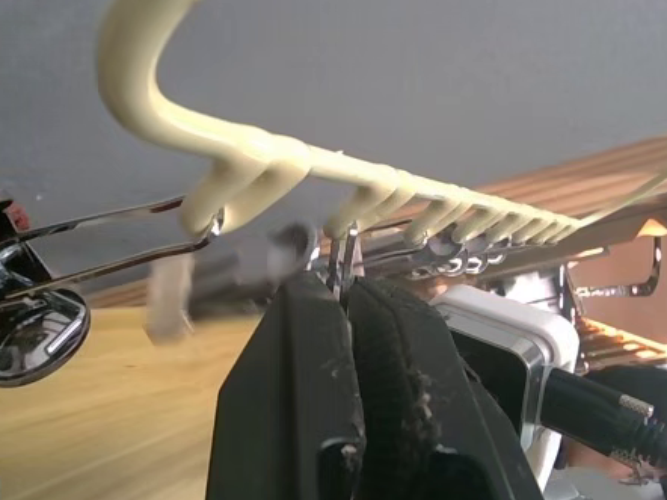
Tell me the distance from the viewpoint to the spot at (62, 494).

Maybe 33 centimeters.

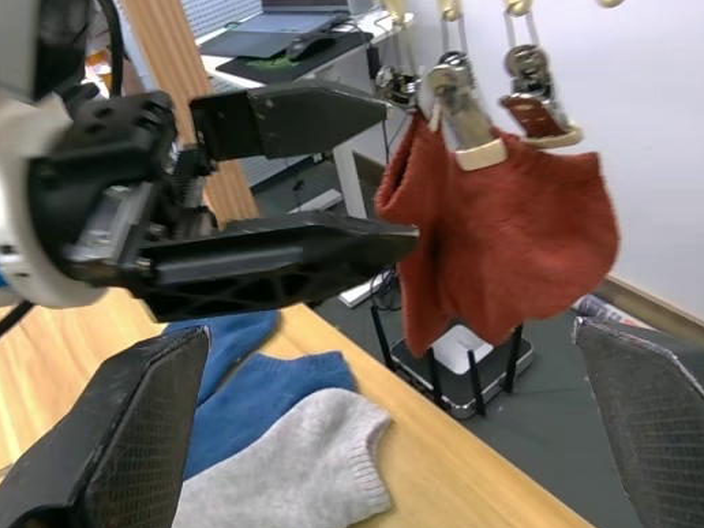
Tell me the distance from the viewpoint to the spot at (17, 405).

Maybe 43 centimeters.

